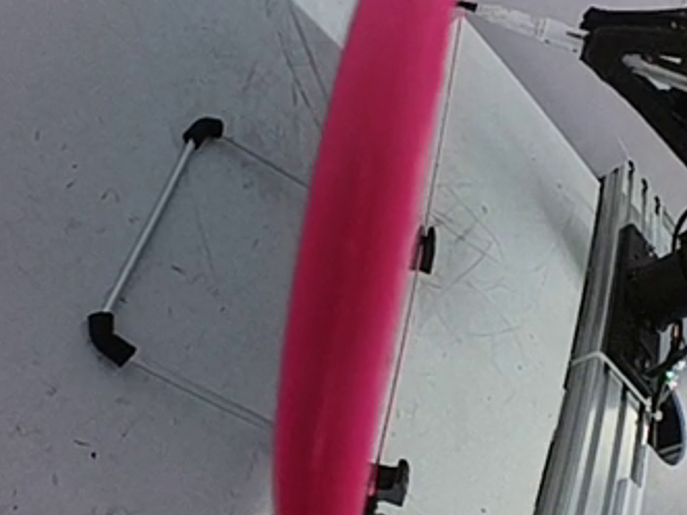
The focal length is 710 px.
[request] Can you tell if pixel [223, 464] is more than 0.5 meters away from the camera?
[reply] nope
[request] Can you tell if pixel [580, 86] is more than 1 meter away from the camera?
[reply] nope
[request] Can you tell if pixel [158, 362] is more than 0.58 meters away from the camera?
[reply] nope
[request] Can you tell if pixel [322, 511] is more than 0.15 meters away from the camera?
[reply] nope
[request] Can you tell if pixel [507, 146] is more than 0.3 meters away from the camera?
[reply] yep
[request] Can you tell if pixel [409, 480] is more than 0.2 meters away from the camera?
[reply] yep
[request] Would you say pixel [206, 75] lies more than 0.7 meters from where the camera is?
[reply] nope
